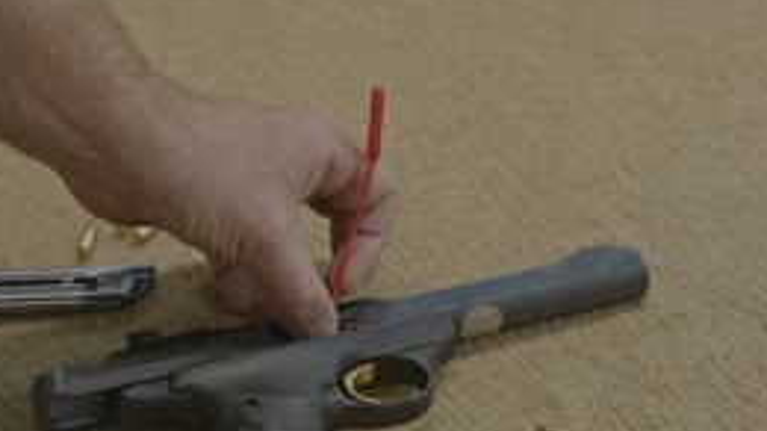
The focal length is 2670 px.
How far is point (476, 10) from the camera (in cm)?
131.7
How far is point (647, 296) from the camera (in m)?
1.120
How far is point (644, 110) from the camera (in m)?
1.239
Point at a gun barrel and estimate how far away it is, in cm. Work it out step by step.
Pixel: (535, 293)
Edge pixels: (384, 320), (647, 270)
Span in the image = sqrt((647 - 384)**2 + (320 - 270)**2) = 268 px
Actual span ~ 10.9 cm
Distance from the camera = focal length * actual span / span in the image = 2670 * 10.9 / 268 = 108.6 cm
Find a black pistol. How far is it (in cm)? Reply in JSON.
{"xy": [311, 402], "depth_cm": 102.0}
